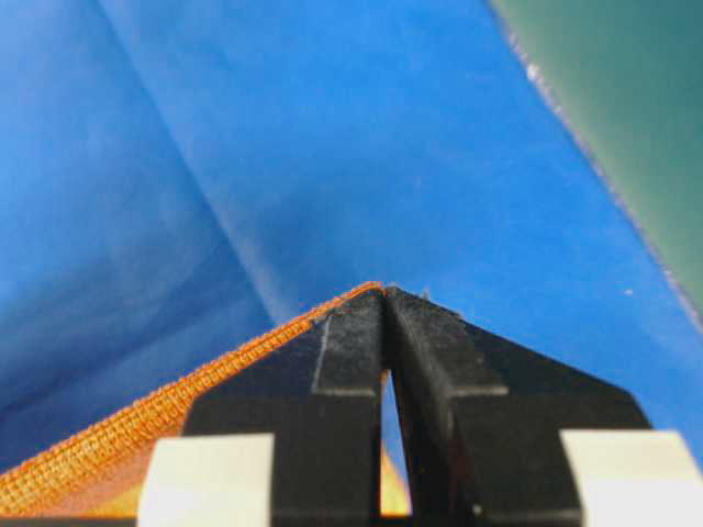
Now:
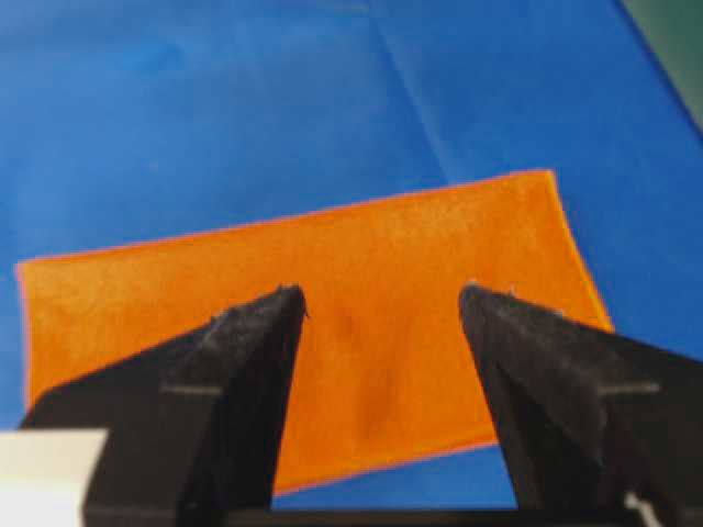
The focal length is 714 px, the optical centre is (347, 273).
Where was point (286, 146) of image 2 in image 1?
out of view
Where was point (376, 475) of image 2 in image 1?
out of view
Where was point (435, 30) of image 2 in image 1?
out of view
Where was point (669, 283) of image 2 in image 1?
[399, 195]
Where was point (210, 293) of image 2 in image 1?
out of view
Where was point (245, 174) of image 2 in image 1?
out of view
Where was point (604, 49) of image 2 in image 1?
out of view
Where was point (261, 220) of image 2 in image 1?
out of view
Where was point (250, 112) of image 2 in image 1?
out of view
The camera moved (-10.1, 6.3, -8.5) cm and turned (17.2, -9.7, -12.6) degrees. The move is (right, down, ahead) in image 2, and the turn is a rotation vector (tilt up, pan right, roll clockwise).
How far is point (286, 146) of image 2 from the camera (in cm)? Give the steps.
Same point in image 1: out of view, so can't triangulate
Depth: about 42.3 cm
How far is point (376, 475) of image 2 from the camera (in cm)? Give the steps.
Same point in image 1: out of view, so can't triangulate
Depth: about 32.2 cm
